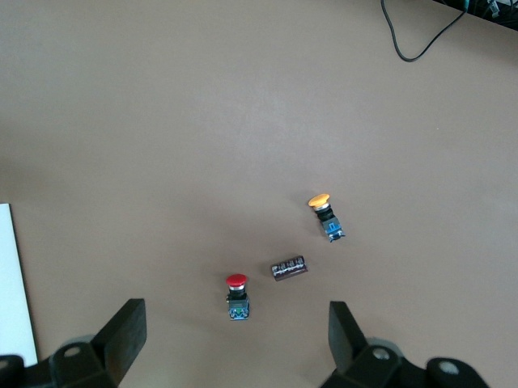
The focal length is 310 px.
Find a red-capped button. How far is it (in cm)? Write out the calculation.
Location: (238, 279)
Opposite edges: (227, 280), (247, 280)
Span in pixels = 247 - 227 = 20 px
Real span: about 3.7 cm
Depth = focal length * real span / span in pixels = 310 * 3.7 / 20 = 57.4 cm
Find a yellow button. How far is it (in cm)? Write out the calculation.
Location: (317, 201)
Opposite edges: (309, 206), (329, 195)
Span in pixels = sqrt((329 - 309)^2 + (206 - 195)^2) = 23 px
Real span: about 3.8 cm
Depth = focal length * real span / span in pixels = 310 * 3.8 / 23 = 51.2 cm
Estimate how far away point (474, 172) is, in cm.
55.3
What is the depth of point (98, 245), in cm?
59.9
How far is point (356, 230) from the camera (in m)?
0.57
